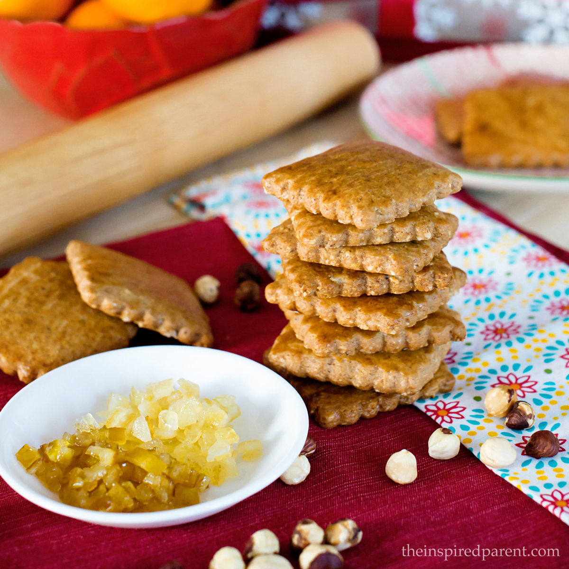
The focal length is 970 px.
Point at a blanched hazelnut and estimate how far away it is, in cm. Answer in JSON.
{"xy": [497, 452], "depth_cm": 37.7}
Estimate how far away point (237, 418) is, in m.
0.401
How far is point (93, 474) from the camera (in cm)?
35.8
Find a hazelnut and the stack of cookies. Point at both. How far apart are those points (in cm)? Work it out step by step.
Hazelnut: pixel (401, 467), depth ≈ 37.4 cm
Stack of cookies: pixel (363, 279), depth ≈ 39.1 cm
Difference across the image ≈ 7.3 cm
Depth difference = 39.1 - 37.4 = 1.7 cm
Straight-line distance = √(difference across the image² + depth difference²) = √(7.3² + 1.7²) = 7.5 cm
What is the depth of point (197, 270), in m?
0.528
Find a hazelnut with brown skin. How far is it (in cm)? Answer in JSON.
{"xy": [500, 400], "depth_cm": 40.1}
